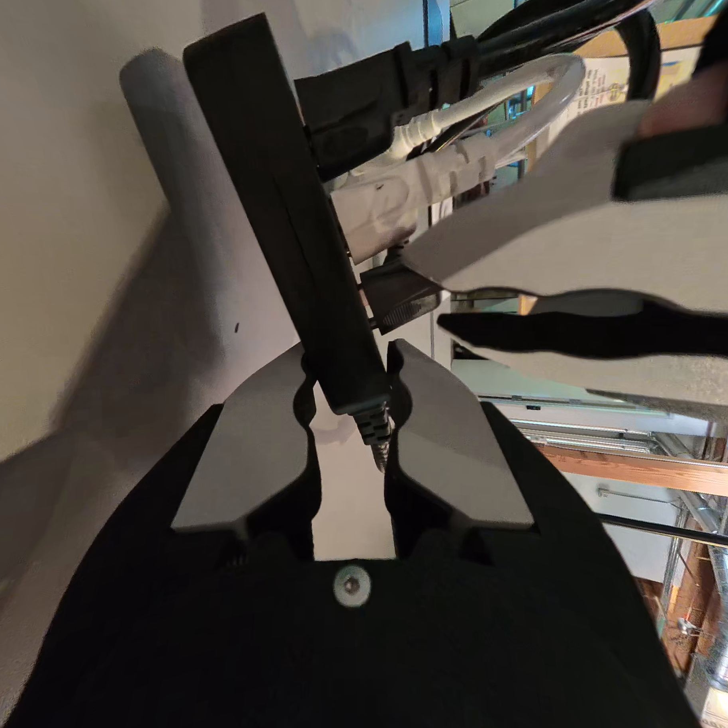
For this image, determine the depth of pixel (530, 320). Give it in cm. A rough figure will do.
About 11 centimetres.
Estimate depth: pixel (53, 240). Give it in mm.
Pixel (53, 240) sits about 81 millimetres away.
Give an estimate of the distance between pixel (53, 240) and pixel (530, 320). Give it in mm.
Straight line: 143 millimetres.
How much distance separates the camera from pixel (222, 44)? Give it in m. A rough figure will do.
Somewhere near 0.08 metres.
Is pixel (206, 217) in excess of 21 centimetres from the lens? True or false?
false
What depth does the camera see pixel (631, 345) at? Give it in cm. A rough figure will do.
It's 9 centimetres away.
